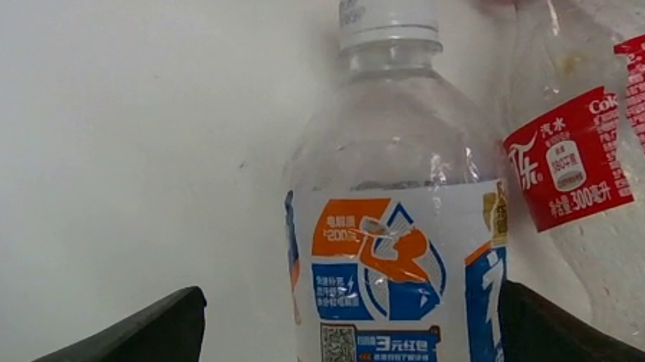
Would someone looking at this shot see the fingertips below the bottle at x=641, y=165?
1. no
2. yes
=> 2
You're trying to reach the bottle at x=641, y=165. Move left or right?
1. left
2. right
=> 2
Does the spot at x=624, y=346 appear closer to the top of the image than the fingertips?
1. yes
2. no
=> 2
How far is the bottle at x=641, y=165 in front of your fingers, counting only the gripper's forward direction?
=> 2.1 centimetres
